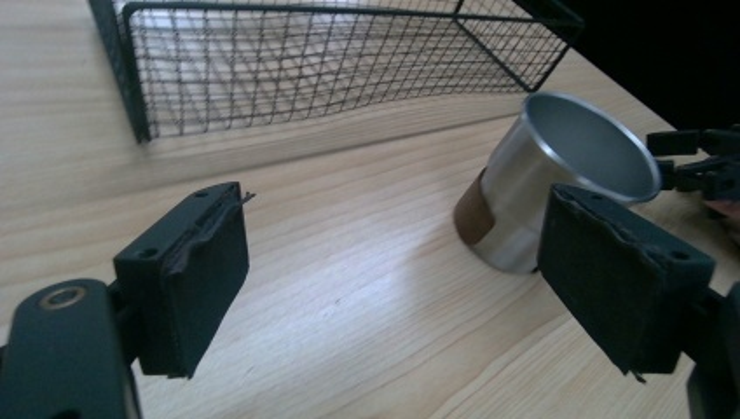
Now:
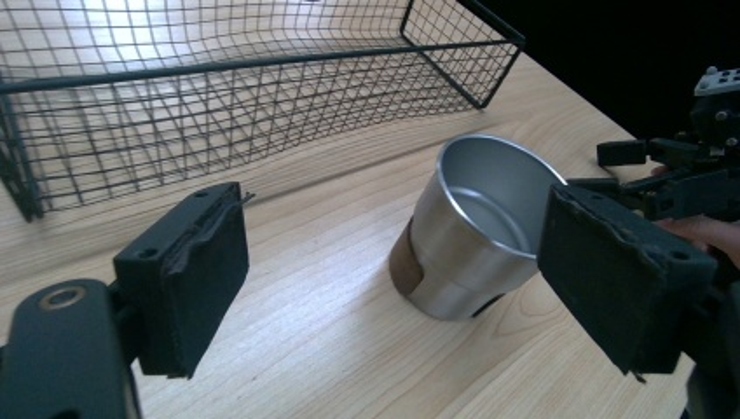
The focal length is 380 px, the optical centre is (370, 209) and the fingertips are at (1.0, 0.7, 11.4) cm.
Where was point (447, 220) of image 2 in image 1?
[532, 163]
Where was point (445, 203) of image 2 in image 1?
[532, 147]
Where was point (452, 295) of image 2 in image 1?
[521, 242]
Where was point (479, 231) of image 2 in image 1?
[565, 169]
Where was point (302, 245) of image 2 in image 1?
[374, 193]
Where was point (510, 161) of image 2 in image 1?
[586, 123]
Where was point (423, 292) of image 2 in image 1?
[491, 240]
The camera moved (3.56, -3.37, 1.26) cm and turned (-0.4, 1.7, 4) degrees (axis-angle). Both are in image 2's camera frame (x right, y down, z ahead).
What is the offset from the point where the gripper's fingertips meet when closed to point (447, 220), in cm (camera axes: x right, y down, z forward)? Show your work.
In image 1: (532, 163)
Lens distortion: small
Without the rotation = (532, 163) rotated by (0.4, -1.7, -4) degrees = (515, 150)
Shift in y = 150 - 220 = -70 px
Pixels from centre = 150 - 209 = -59 px
Depth = (focal length * move down - pixels from centre * move ahead) / shift = (380 * (-3.37) - (-59) * 1.26) / (-70) = (-1280.6 - (-74.34)) / (-70) = -1206.26 / (-70) = 17.2 cm
Right of the camera = (x - centre x) * depth / focal length = (447 - 370) * 17.2 / 380 = 3.5 cm
Down from the camera = (y - centre y) * depth / focal length = (220 - 209) * 17.2 / 380 = 0.5 cm
From the fingertips = (right, down, depth) - fingertips = (3.5, 0.5, 17.2) - (1.0, 0.7, 11.4) = (2.5, -0.2, 5.8) cm
Between the fingers? no
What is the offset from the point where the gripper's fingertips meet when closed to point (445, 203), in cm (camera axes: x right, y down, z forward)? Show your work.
In image 1: (532, 147)
Lens distortion: small
Without the rotation = (532, 147) rotated by (0.4, -1.7, -4) degrees = (514, 134)
Shift in x = 514 - 445 = 69 px
Pixels from centre = 514 - 370 = 144 px
Depth = (focal length * move right - pixels from centre * move ahead) / shift = (380 * 3.56 - 144 * 1.26) / 69 = (1352.8 - 181.44) / 69 = 1171.36 / 69 = 17.0 cm
Right of the camera = (x - centre x) * depth / focal length = (445 - 370) * 17.0 / 380 = 3.4 cm
Down from the camera = (y - centre y) * depth / focal length = (203 - 209) * 17.0 / 380 = -0.3 cm
From the fingertips = (right, down, depth) - fingertips = (3.4, -0.3, 17.0) - (1.0, 0.7, 11.4) = (2.4, -1.0, 5.6) cm
Between the fingers? no
